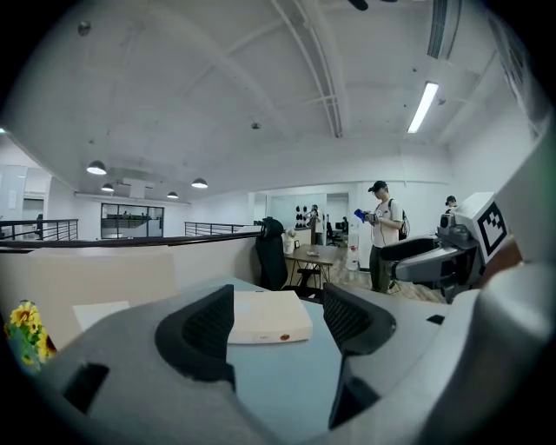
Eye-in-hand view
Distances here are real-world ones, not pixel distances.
Prompt: Point column 189, row 161 is how far from point column 360, row 174? Round it.
Response: 5.7 m

Prompt: Compare point column 301, row 126 with point column 271, row 308: which one is closer to the camera?
Response: Point column 271, row 308.

Prompt: What's the depth of point column 345, row 110 in this frame? Round it.
Response: The depth is 2.0 m.

Prompt: which one is more distant point column 332, row 159 or point column 189, row 161
Response: Point column 189, row 161 is further away.

Prompt: Estimate how far point column 358, row 277 lies from point column 271, row 308 in the physical scene. Round it.
Response: I'd say 3.0 m.

Prompt: How far does point column 332, row 159 sit from point column 345, row 110? Round it.
Response: 1.2 m

Prompt: camera to point column 358, row 277 distance pls
Round it.
Response: Close to 2.5 m.

